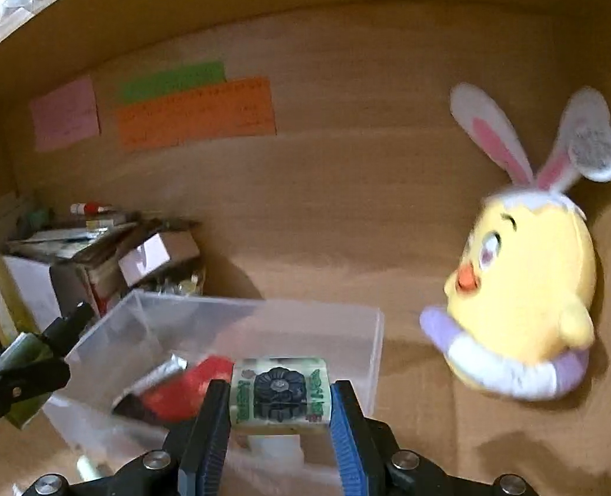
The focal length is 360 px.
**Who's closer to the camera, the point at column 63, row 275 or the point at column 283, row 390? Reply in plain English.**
That would be the point at column 283, row 390.

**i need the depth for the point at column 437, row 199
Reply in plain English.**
36.4 cm or so.

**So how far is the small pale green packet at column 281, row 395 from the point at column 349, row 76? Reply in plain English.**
Roughly 31.8 cm in a straight line.

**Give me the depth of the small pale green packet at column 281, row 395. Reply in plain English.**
11.4 cm from the camera.

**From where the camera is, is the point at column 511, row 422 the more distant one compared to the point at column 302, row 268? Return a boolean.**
false

